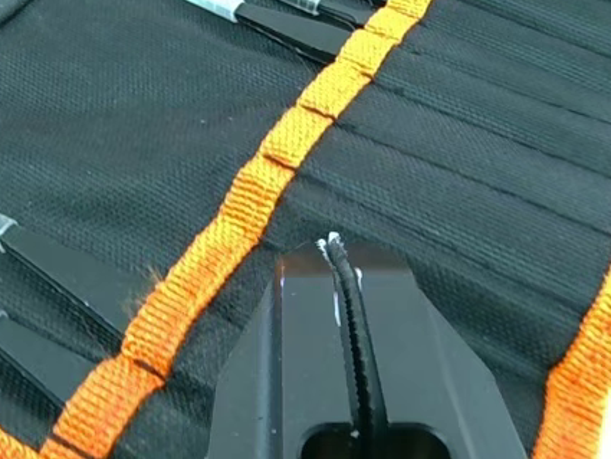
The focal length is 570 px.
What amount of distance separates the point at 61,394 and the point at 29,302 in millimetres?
21

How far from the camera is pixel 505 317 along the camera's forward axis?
3.93 inches

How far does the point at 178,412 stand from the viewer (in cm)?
9.0

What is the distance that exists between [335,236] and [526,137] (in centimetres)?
5.0

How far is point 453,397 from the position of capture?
6.2 centimetres

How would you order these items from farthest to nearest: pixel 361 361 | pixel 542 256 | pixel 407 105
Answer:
1. pixel 407 105
2. pixel 542 256
3. pixel 361 361

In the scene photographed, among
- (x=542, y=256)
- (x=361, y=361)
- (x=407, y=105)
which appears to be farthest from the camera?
(x=407, y=105)

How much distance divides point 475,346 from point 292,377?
49 mm

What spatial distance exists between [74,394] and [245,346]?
3.7 centimetres

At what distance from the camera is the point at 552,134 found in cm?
12.4

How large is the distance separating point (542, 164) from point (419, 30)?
4.8 cm

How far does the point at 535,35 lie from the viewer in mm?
142

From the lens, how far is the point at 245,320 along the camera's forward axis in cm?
10.0

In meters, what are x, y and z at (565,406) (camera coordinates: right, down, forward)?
(0.042, 0.029, 0.095)

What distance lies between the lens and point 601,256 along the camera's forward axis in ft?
0.345

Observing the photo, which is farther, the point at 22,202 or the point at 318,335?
the point at 22,202

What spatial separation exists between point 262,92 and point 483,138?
51 millimetres

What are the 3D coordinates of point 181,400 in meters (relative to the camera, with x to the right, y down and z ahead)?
(-0.020, 0.028, 0.092)

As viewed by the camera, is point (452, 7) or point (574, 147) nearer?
point (574, 147)

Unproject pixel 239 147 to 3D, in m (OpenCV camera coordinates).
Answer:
(-0.014, -0.018, 0.121)

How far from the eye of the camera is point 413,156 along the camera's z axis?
11.9 centimetres

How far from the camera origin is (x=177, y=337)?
0.318ft

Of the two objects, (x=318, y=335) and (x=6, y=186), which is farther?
(x=6, y=186)
